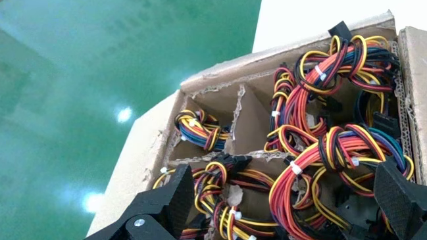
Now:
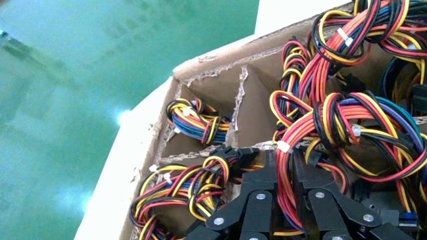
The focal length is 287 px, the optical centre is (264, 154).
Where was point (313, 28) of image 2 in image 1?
[296, 64]
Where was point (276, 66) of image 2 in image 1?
[269, 85]
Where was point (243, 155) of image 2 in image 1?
[239, 161]
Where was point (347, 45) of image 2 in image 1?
[322, 79]
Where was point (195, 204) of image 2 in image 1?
[199, 200]
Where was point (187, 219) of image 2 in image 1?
[193, 213]
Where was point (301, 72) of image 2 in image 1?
[287, 95]
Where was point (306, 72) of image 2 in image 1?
[290, 97]
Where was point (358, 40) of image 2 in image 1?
[329, 76]
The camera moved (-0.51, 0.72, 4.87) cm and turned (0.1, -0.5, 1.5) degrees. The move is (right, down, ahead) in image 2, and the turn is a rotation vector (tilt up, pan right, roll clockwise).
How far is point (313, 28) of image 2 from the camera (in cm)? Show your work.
Match in image 1: (296, 64)
Lens distortion: small
Without the rotation = (296, 64) rotated by (-0.1, 0.5, -1.5) degrees = (296, 64)
Disparity in y = 64 - 28 = 36 px
Pixels from centre = 64 - 154 = -90 px
Depth = (focal length * move down - pixels from centre * move ahead) / disparity = (287 * 0.72 - (-90) * 4.87) / 36 = (206.64 - (-438.3)) / 36 = 644.94 / 36 = 17.9 cm
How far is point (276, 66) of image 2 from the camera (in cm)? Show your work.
Match in image 1: (269, 85)
Lens distortion: small
Without the rotation = (269, 85) rotated by (-0.1, 0.5, -1.5) degrees = (270, 85)
Disparity in y = 85 - 66 = 19 px
Pixels from centre = 85 - 154 = -69 px
Depth = (focal length * move down - pixels from centre * move ahead) / disparity = (287 * 0.72 - (-69) * 4.87) / 19 = (206.64 - (-336.03)) / 19 = 542.67 / 19 = 28.6 cm
